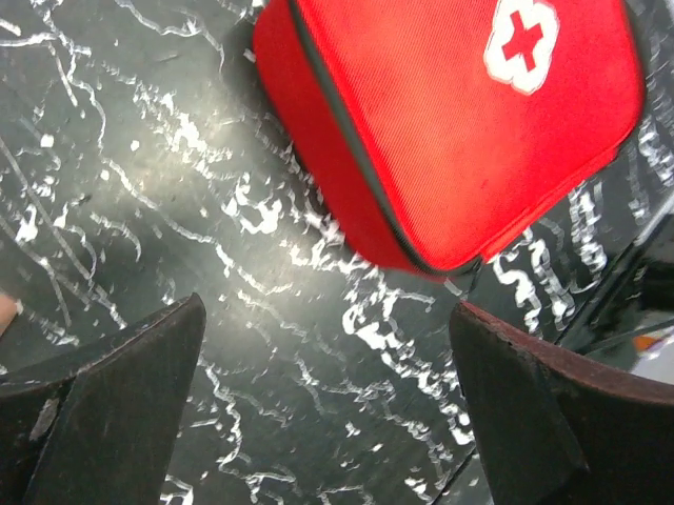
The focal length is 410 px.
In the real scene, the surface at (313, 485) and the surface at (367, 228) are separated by 22.7 centimetres, point to point.
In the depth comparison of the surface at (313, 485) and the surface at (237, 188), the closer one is the surface at (237, 188).
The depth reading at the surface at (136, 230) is 27.3 centimetres.
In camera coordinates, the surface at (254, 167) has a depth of 30.1 centimetres.
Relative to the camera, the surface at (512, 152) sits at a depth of 26.8 centimetres.
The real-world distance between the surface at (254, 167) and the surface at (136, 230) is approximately 9.2 centimetres.
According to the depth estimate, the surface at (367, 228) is 28.3 centimetres from the camera.
